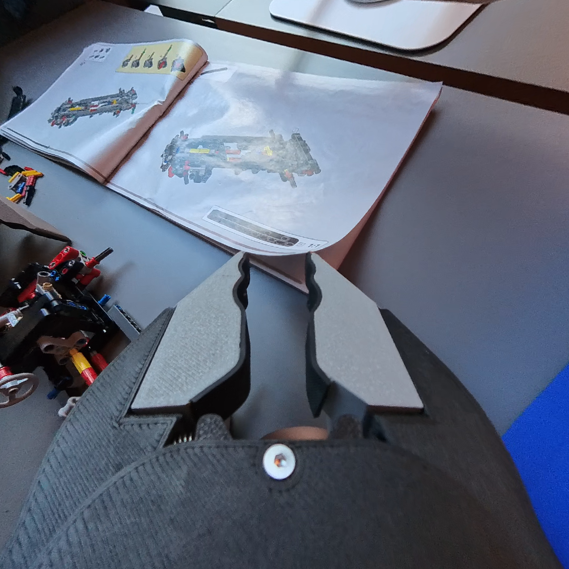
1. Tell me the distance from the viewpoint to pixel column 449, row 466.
54 mm
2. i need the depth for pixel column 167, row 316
89 mm
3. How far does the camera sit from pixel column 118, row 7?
434 mm
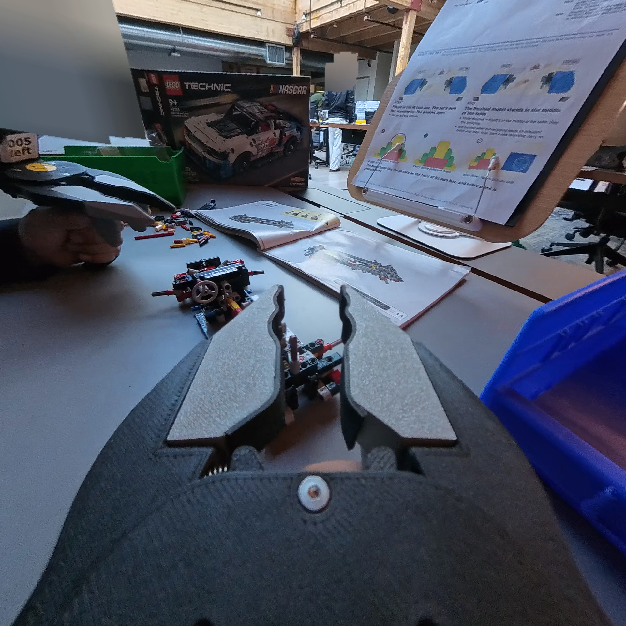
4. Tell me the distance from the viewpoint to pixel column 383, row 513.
47 mm
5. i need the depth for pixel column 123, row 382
218 mm
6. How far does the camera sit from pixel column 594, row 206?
1200 mm
